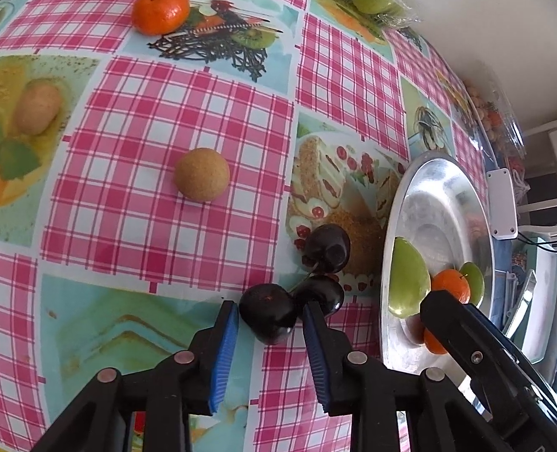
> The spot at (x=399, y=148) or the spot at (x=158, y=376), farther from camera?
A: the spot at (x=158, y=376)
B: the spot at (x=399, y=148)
B: the spot at (x=399, y=148)
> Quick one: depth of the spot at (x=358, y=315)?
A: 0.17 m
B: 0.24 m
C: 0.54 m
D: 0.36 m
A: 0.17 m
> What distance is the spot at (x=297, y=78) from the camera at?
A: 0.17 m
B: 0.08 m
A: 0.17 m
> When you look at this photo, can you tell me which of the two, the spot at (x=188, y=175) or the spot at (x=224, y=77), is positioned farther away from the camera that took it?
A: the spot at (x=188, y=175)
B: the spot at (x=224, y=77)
B: the spot at (x=224, y=77)
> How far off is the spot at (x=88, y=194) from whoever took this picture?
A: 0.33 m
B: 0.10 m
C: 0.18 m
B: 0.10 m
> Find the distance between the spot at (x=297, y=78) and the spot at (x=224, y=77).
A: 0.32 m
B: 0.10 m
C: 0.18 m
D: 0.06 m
D: 0.06 m
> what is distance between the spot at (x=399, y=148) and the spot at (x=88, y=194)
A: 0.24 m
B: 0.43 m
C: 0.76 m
A: 0.24 m
